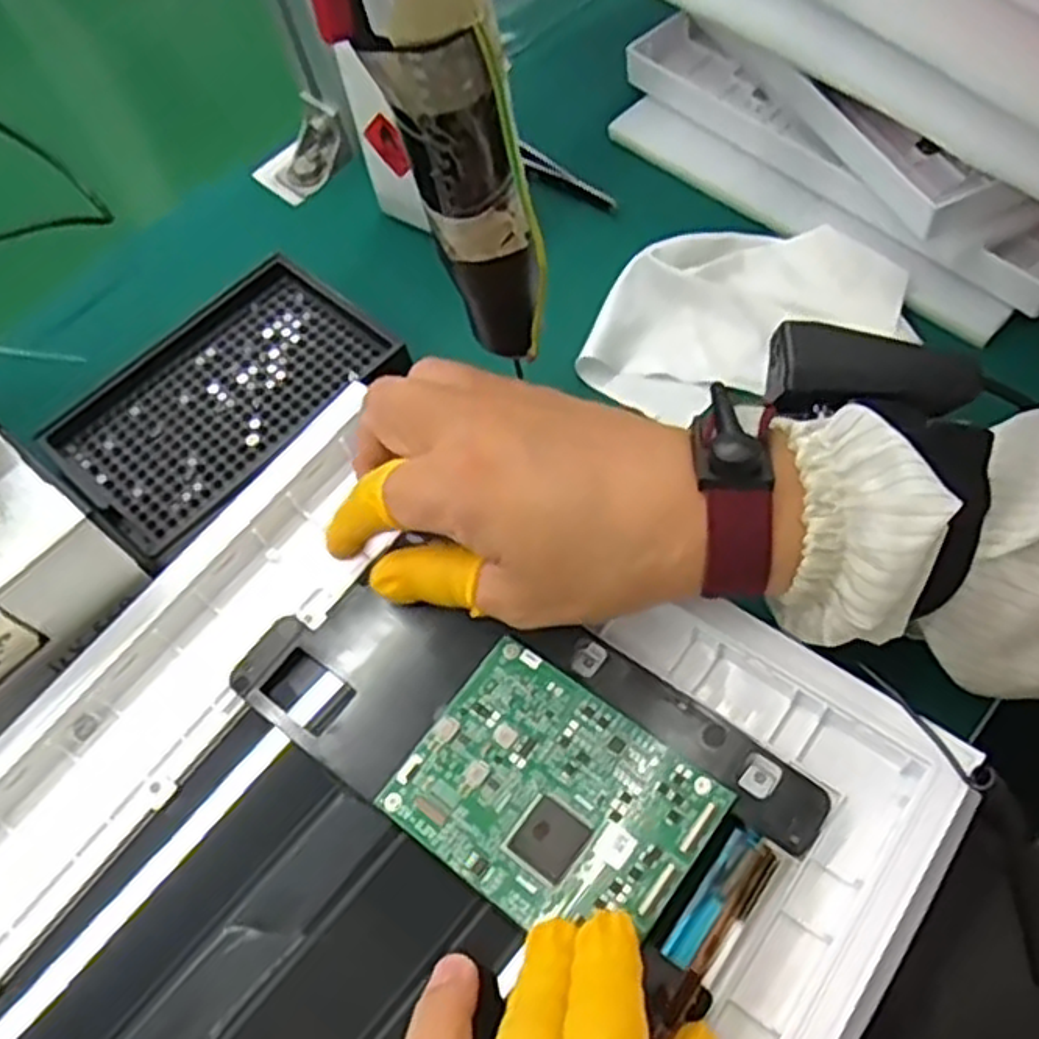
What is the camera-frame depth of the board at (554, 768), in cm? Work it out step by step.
Edges: (434, 722), (674, 893)
Actual size across the line of sight ~ 9.4 cm
Size in the image = sqrt((674 - 434)**2 + (893 - 722)**2) = 295 px
Focal length ~ 930 px
Distance from the camera = focal length * actual size / size in the image = 930 * 9.4 / 295 = 29.6 cm
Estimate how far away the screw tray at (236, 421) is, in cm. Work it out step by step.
Edges: (93, 512), (349, 306)
Actual size across the line of sight ~ 14.5 cm
Size in the image = sqrt((349 - 93)**2 + (512 - 306)**2) = 329 px
Distance from the camera = focal length * actual size / size in the image = 930 * 14.5 / 329 = 41.0 cm
